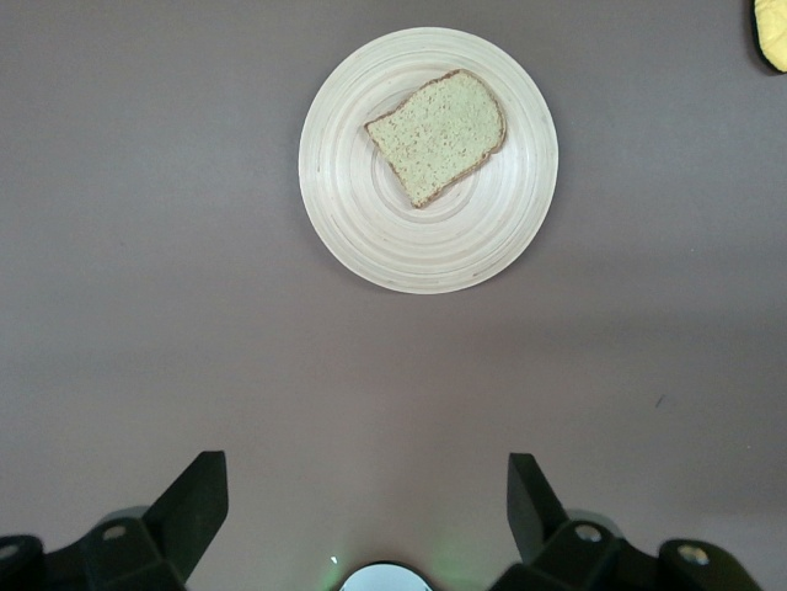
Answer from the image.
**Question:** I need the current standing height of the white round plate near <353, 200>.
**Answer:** 0.040 m.

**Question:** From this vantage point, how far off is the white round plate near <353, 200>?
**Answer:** 0.589 m.

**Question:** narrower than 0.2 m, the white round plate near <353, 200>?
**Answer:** Nope.

